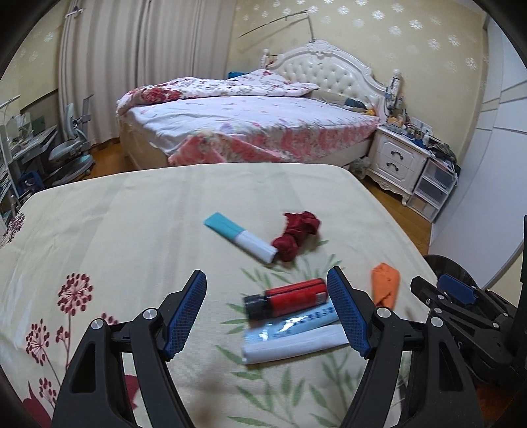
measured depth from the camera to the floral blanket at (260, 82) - 1.895m
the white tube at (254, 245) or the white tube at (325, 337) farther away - the white tube at (254, 245)
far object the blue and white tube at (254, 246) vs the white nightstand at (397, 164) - the white nightstand
